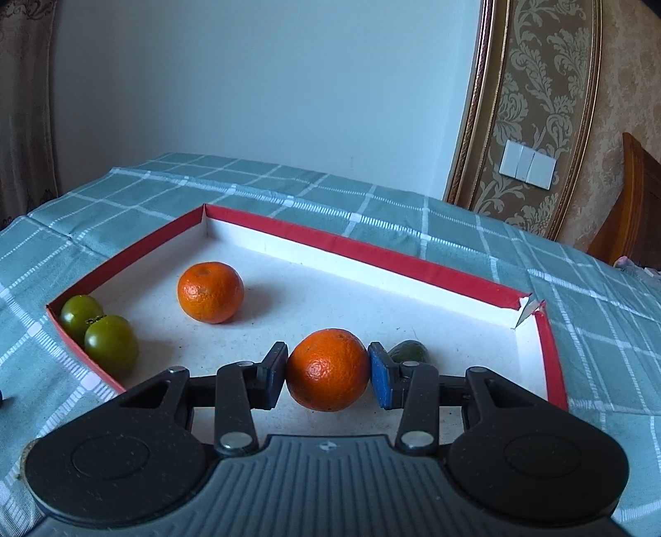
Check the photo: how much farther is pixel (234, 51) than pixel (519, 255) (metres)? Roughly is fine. 0.21 metres
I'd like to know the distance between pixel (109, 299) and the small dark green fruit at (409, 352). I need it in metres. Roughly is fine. 0.22 metres
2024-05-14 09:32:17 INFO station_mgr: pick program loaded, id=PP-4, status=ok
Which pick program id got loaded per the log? PP-4
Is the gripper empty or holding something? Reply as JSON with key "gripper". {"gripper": "holding something"}
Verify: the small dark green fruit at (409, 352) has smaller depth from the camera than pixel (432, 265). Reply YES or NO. YES
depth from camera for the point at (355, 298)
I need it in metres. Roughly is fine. 0.24 metres
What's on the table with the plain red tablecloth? The tablecloth is actually blue-green with white lines, and a shallow white box with a red rim holding fruit sits on it.
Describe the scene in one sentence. A black gripper holds an orange fruit over a shallow red-rimmed white box with another orange fruit and some green ones, on a checked cloth.
